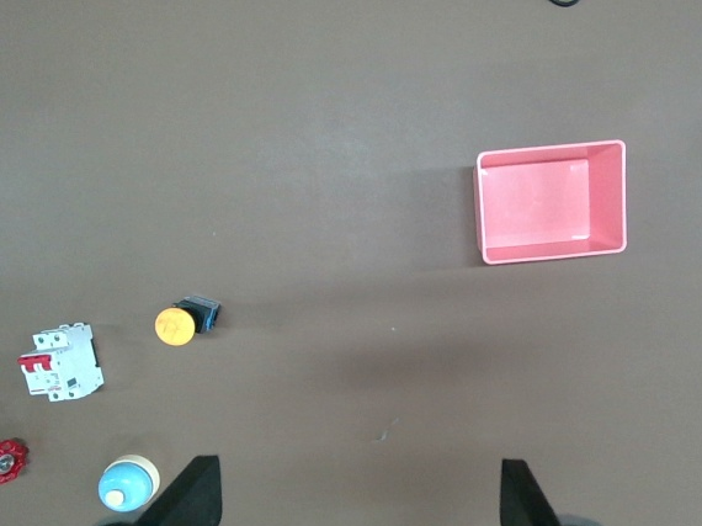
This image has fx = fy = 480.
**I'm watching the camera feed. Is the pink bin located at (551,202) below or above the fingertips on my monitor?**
above

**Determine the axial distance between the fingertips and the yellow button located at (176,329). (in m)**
0.31 meters

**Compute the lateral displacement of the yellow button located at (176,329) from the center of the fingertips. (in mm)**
left by 206 millimeters

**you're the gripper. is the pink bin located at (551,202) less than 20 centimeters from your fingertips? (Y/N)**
N

